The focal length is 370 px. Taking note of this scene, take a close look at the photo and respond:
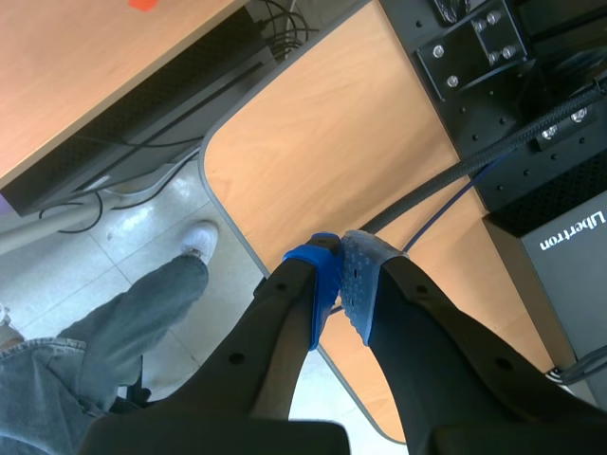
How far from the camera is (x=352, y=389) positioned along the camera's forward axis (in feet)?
1.51

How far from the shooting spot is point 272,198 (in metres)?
0.40

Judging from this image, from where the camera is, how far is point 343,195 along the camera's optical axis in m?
0.39

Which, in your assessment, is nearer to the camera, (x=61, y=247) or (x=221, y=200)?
(x=221, y=200)

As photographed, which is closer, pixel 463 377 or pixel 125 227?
pixel 463 377

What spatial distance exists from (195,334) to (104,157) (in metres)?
0.87

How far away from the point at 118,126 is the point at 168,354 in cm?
101.7

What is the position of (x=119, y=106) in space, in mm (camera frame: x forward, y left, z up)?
(509, 257, 177)

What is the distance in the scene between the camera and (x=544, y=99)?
329 mm

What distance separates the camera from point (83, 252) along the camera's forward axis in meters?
1.22

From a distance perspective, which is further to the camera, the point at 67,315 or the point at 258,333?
the point at 67,315

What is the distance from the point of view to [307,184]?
0.39m

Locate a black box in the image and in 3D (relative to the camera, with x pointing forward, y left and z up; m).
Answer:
(569,245), at (0.328, -0.234, -0.010)

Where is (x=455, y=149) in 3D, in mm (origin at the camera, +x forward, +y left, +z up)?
(379, -152, 88)

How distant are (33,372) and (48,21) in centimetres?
52.6

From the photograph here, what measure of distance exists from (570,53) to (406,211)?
190mm

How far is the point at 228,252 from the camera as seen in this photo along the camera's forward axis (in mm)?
1221

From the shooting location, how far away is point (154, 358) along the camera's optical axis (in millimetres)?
1337
